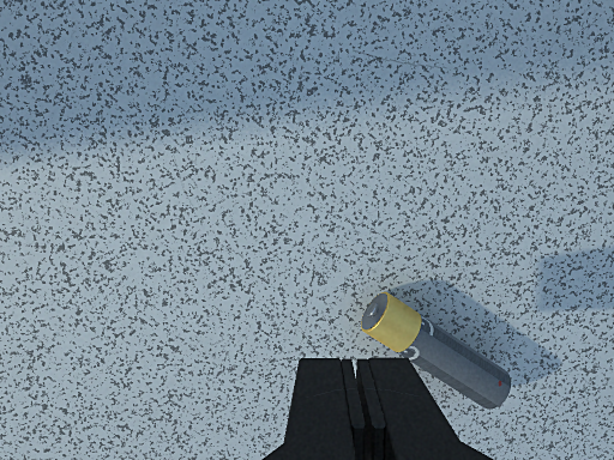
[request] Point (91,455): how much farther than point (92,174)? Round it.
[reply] ~2 cm.
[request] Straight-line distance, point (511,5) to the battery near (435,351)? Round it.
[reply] ~10 cm.
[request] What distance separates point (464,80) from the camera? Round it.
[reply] ~12 cm.
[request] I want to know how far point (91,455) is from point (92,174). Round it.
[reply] ~10 cm.
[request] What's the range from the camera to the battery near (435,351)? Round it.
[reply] ~13 cm.
